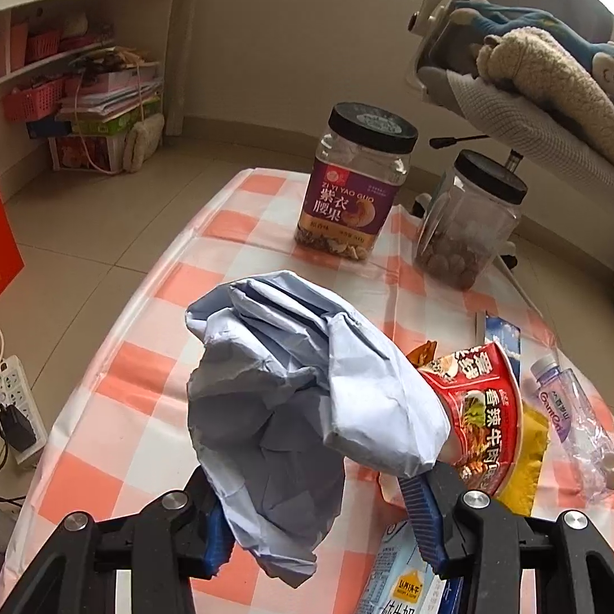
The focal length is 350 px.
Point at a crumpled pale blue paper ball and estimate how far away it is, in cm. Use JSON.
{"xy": [299, 404], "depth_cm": 8.8}
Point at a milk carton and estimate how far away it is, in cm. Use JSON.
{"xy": [392, 613], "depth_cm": 17.3}
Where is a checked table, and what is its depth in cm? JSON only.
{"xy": [153, 404], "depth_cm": 25.0}
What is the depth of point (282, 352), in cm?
8.6
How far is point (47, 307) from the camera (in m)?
0.557
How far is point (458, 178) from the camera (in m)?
0.336
